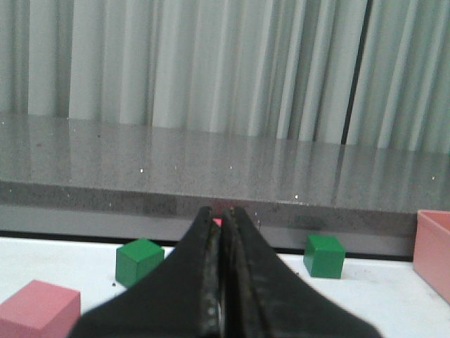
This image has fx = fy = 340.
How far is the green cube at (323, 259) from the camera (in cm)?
52.6
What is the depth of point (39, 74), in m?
1.112
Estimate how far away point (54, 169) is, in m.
0.630
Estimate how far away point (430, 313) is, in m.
0.487
